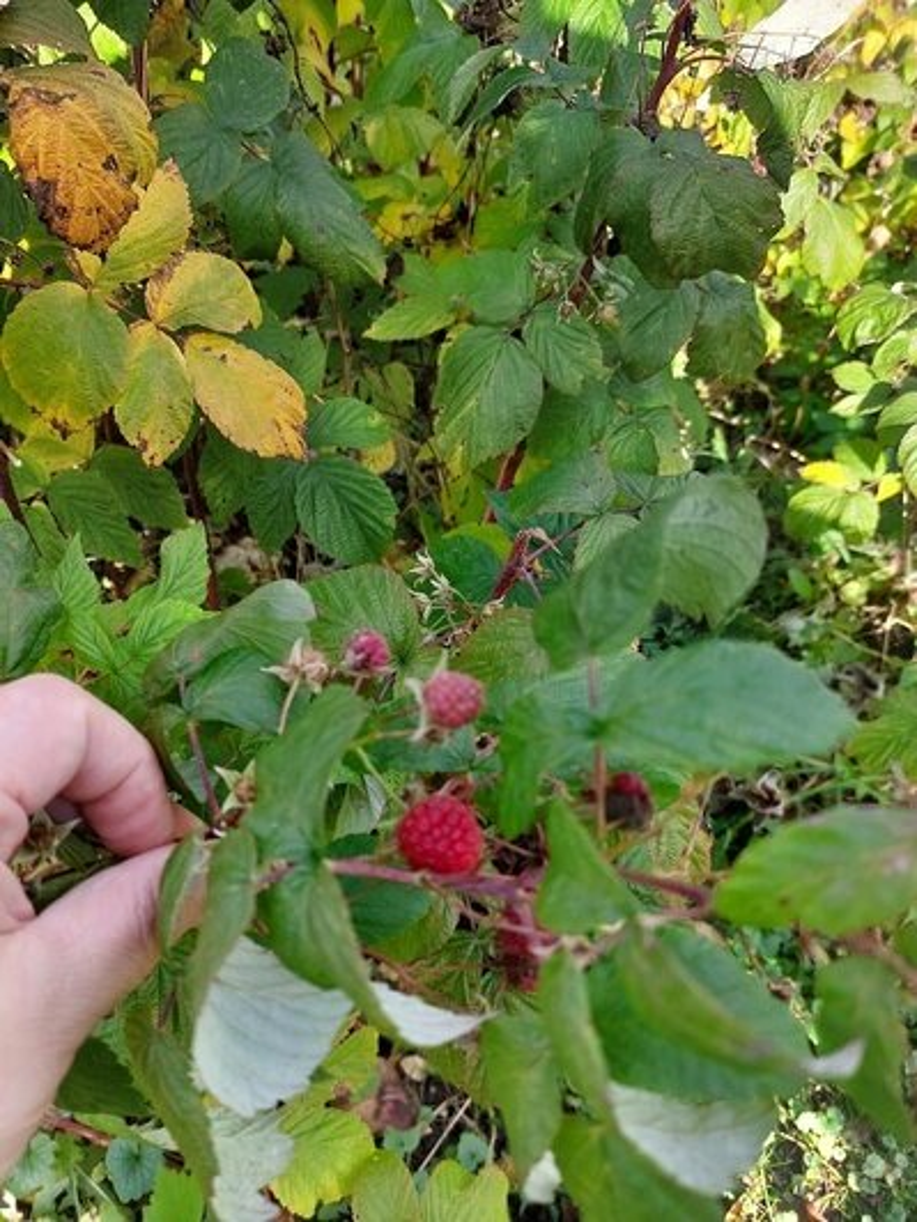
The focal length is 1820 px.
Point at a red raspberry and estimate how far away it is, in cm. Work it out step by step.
Position in the image: (442, 837)
Endpoints: (403, 818), (481, 855)
Apparent span = √((481 - 403)² + (855 - 818)²) = 86 px
Real span ≈ 1.9 cm
Distance = focal length × real span / apparent span = 1820 × 1.9 / 86 = 40.2 cm
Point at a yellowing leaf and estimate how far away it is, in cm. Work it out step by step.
Position in the image: (155, 393)
Endpoints: (150, 322), (157, 465)
Apparent span = √((157 - 150)² + (465 - 322)²) = 143 px
Real span ≈ 5.2 cm
Distance = focal length × real span / apparent span = 1820 × 5.2 / 143 = 66.2 cm
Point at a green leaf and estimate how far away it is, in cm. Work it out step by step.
Position in the image: (720, 710)
Endpoints: (603, 706), (849, 713)
Apparent span = √((849 - 603)² + (713 - 706)²) = 246 px
Real span ≈ 4.9 cm
Distance = focal length × real span / apparent span = 1820 × 4.9 / 246 = 36.3 cm
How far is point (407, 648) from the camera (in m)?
0.561
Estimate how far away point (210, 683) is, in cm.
48.3
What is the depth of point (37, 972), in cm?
46.7
